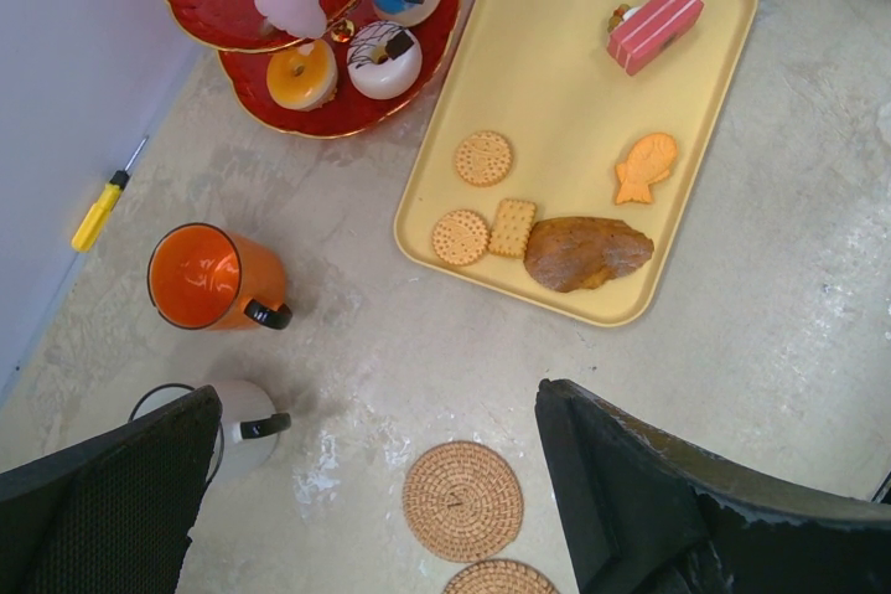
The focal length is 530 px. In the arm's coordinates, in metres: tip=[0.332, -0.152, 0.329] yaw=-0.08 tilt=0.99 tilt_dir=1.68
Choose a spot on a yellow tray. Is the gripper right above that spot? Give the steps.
Yellow tray: at (539, 87)
Spot straight below the gripper: (504, 379)
Error right in the image ≈ 0.036 m
Error up in the image ≈ 0.250 m
Image right, in the arm's axes = (cos(yaw), sin(yaw)) = (cos(-0.08), sin(-0.08)) = (0.997, -0.080)
Image up, in the arm's axes = (-sin(yaw), cos(yaw)) = (0.080, 0.997)
Move = error right × image right + error up × image up = 0.036 × (0.997, -0.080) + 0.250 × (0.080, 0.997) = (0.056, 0.246) m
Target = tip + move = (0.332, -0.152) + (0.056, 0.246) = (0.388, 0.094) m
Distance to move = √(0.056² + 0.246²) = 0.252 m
Lined up (within 0.02 m)? 0.252 ≥ 0.02, so no
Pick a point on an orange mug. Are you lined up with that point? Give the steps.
Orange mug: at (215, 273)
Spot straight below the gripper: (504, 379)
Error right in the image ≈ -0.257 m
Error up in the image ≈ 0.096 m
Image right, in the arm's axes = (cos(yaw), sin(yaw)) = (cos(-0.08), sin(-0.08)) = (0.997, -0.080)
Image up, in the arm's axes = (-sin(yaw), cos(yaw)) = (0.080, 0.997)
Move = error right × image right + error up × image up = -0.257 × (0.997, -0.080) + 0.096 × (0.080, 0.997) = (-0.249, 0.116) m
Target = tip + move = (0.332, -0.152) + (-0.249, 0.116) = (0.083, -0.036) m
Distance to move = √((-0.249)² + 0.116²) = 0.275 m
Lined up (within 0.02 m)? 0.275 ≥ 0.02, so no
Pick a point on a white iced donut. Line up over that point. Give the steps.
White iced donut: at (386, 48)
Spot straight below the gripper: (504, 379)
Error right in the image ≈ -0.091 m
Error up in the image ≈ 0.282 m
Image right, in the arm's axes = (cos(yaw), sin(yaw)) = (cos(-0.08), sin(-0.08)) = (0.997, -0.080)
Image up, in the arm's axes = (-sin(yaw), cos(yaw)) = (0.080, 0.997)
Move = error right × image right + error up × image up = -0.091 × (0.997, -0.080) + 0.282 × (0.080, 0.997) = (-0.068, 0.288) m
Target = tip + move = (0.332, -0.152) + (-0.068, 0.288) = (0.264, 0.136) m
Distance to move = √((-0.068)² + 0.288²) = 0.296 m
Lined up already (within 0.02 m)? 0.296 ≥ 0.02, so no
